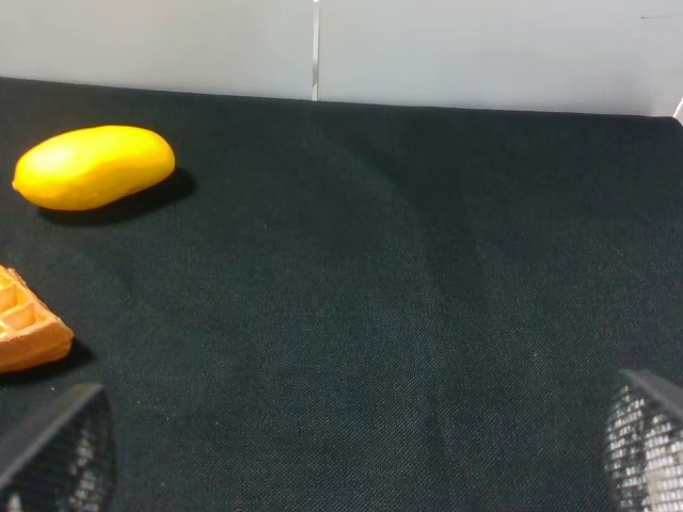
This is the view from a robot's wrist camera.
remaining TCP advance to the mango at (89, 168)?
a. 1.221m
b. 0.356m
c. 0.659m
b
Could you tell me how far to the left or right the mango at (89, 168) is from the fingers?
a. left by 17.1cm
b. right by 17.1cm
a
